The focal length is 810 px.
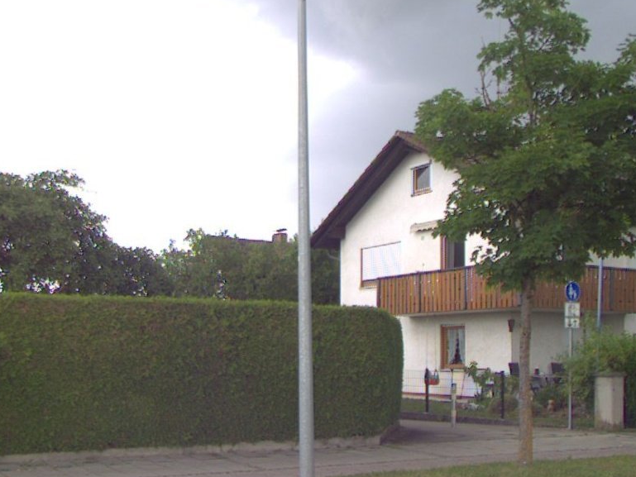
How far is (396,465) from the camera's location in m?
10.6

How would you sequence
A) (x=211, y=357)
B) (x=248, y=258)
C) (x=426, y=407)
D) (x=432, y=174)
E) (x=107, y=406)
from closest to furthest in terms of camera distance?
(x=107, y=406), (x=211, y=357), (x=426, y=407), (x=432, y=174), (x=248, y=258)

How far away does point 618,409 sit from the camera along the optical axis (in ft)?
58.7

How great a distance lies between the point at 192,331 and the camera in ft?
37.4

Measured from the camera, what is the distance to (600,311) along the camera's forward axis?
2621 centimetres

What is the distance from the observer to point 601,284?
2409cm

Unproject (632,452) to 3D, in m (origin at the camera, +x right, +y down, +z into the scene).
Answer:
(4.70, 3.13, 12.69)

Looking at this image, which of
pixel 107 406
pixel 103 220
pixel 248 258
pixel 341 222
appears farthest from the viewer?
pixel 248 258

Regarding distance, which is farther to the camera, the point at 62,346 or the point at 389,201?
the point at 389,201

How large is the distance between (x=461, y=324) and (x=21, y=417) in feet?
56.9

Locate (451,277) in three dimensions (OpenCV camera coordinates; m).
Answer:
(3.74, 1.12, 24.06)

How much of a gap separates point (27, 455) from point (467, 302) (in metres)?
15.6

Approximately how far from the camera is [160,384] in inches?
438

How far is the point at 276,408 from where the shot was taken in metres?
12.3

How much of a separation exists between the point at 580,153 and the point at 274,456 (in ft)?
18.0

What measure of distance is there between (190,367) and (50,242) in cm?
556

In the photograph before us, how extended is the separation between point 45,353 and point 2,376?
63 centimetres

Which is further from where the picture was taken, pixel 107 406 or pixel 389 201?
pixel 389 201

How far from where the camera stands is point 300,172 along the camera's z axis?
9.52 m

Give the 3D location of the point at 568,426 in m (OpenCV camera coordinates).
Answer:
(5.21, 3.82, 17.62)

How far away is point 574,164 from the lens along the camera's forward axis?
10300mm

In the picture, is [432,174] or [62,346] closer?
[62,346]

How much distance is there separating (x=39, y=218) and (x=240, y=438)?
21.3ft
